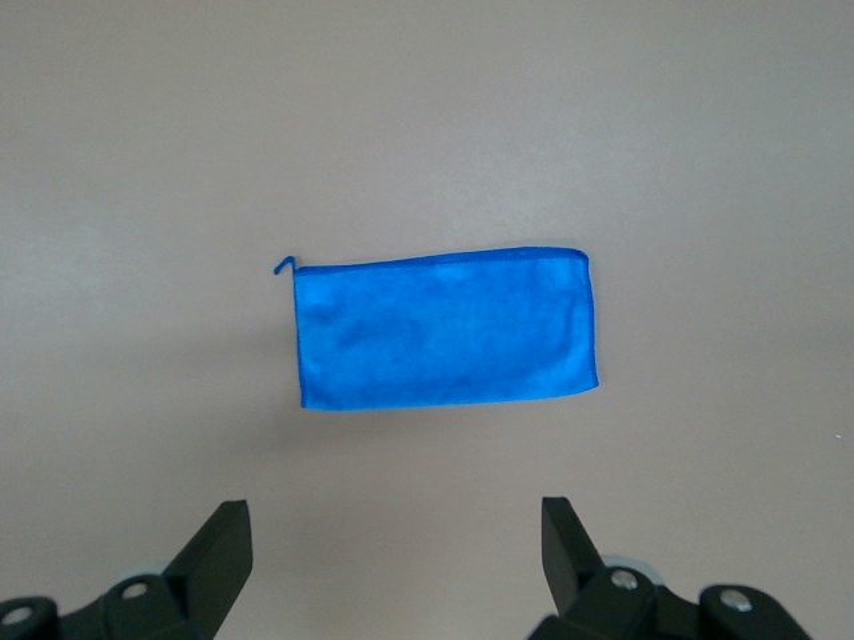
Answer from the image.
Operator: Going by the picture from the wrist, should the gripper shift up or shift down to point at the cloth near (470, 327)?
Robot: up
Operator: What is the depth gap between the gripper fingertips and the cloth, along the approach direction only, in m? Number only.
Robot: 0.359
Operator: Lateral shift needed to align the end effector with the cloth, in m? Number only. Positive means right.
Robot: +0.054
